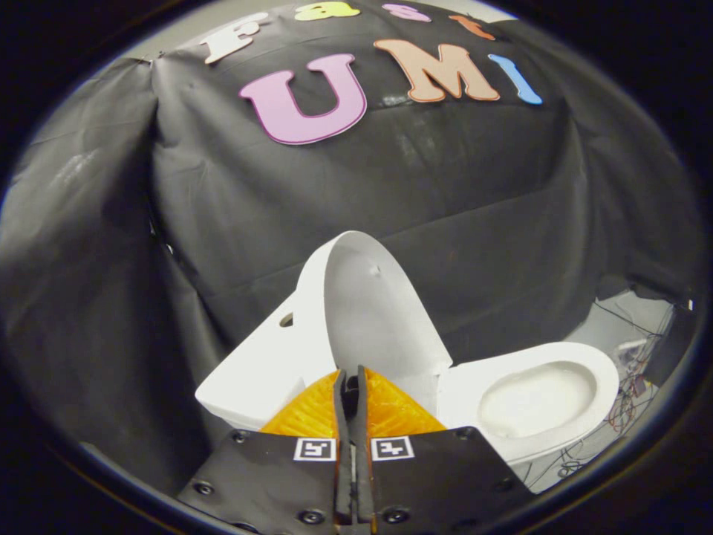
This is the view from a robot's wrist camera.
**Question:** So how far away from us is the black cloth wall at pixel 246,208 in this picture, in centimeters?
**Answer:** Looks like 54.1 centimeters.

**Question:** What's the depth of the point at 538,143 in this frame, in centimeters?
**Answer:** 54.1 centimeters from the camera.

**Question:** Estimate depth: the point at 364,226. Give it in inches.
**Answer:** 23.3 inches or so.

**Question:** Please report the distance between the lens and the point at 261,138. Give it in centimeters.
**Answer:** Estimated at 49.3 centimeters.

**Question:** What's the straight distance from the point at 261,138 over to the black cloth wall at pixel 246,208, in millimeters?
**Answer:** Best guess: 210 millimeters.

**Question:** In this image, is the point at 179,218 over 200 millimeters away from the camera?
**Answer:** yes

